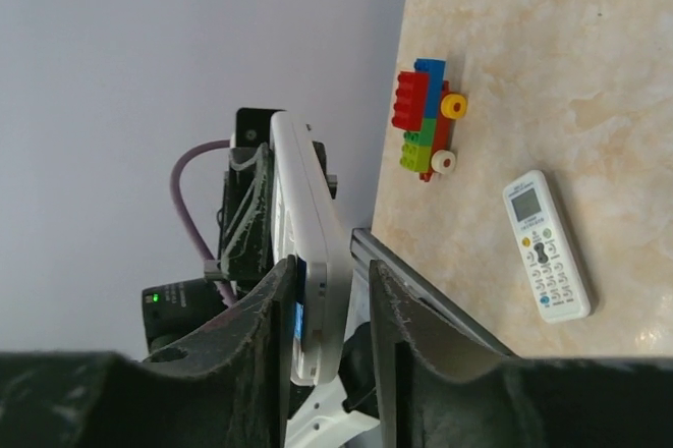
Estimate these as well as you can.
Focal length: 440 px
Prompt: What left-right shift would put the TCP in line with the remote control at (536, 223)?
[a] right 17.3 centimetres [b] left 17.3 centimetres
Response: a

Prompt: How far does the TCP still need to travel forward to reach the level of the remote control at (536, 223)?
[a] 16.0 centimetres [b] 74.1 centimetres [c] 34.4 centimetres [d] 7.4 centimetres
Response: a

